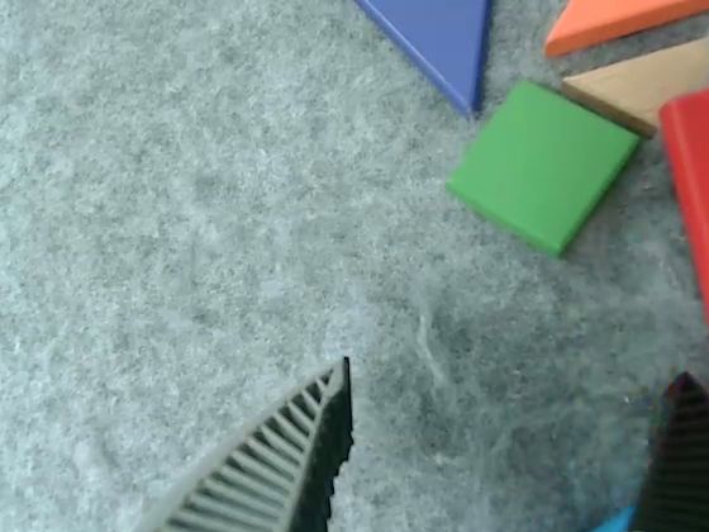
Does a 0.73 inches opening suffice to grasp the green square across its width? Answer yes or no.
No
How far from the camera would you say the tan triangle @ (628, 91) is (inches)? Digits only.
6
